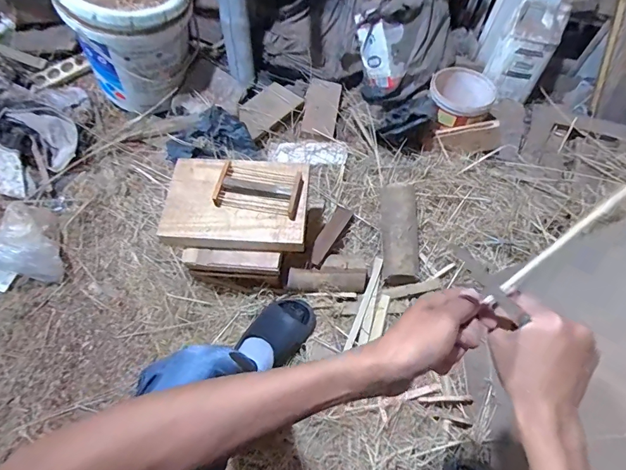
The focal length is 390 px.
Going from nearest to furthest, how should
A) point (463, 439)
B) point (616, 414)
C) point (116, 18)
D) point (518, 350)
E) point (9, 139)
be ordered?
point (518, 350) < point (616, 414) < point (463, 439) < point (116, 18) < point (9, 139)

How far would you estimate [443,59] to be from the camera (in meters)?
1.190

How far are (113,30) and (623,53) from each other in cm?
129.3

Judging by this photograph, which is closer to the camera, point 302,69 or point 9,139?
point 9,139

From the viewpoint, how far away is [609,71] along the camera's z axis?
1.038 metres

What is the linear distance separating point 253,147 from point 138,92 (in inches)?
13.14

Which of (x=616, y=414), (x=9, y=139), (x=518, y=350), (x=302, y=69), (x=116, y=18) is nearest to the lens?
(x=518, y=350)

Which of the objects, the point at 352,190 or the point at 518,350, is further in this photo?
the point at 352,190

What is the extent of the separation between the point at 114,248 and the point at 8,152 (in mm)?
339

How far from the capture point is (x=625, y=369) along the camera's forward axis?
557 mm

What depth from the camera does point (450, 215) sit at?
94.0cm

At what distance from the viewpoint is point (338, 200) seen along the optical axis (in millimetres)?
1008

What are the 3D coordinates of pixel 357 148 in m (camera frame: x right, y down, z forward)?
(0.130, -0.247, 1.106)

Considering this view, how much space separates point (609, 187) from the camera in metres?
0.930

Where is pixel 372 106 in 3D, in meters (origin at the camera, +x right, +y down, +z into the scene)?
(0.183, -0.392, 1.173)

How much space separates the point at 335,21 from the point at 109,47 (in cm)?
65.0

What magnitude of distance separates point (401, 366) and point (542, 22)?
1.219 m

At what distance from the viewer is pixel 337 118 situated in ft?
3.878

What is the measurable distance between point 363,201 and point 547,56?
2.375 ft

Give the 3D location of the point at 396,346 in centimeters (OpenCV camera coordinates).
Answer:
(6.6, 8.7, 30.2)

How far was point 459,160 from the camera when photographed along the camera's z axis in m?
1.043

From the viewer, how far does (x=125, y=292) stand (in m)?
0.890
